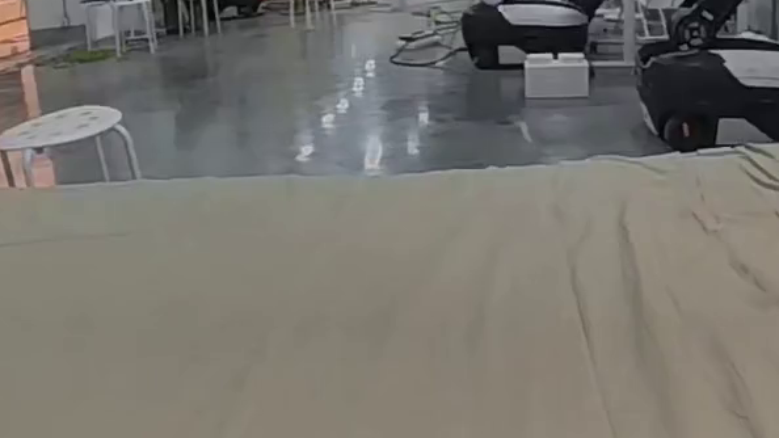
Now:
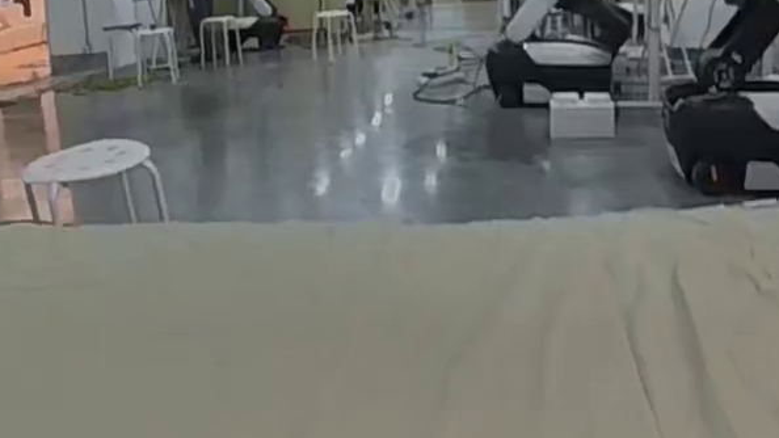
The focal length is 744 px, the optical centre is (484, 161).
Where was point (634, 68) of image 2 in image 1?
[610, 29]
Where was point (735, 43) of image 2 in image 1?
[705, 1]
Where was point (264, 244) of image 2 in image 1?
[226, 197]
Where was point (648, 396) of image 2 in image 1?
[586, 330]
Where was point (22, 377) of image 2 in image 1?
out of view
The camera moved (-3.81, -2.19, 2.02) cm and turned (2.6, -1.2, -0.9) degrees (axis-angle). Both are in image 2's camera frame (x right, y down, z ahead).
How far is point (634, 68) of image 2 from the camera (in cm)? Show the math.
Same point in image 1: (610, 29)
Lens distortion: small
With the camera's turn undone = (610, 29) rotated by (-2.6, 1.2, 0.9) degrees = (627, 65)
Shift in x = 627 - 634 = -7 px, too small to triangulate
Depth by eye ~ 453.9 cm
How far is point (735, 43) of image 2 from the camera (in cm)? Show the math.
Same point in image 1: (705, 1)
Lens distortion: too large to triangulate
Depth by eye ~ 255.4 cm
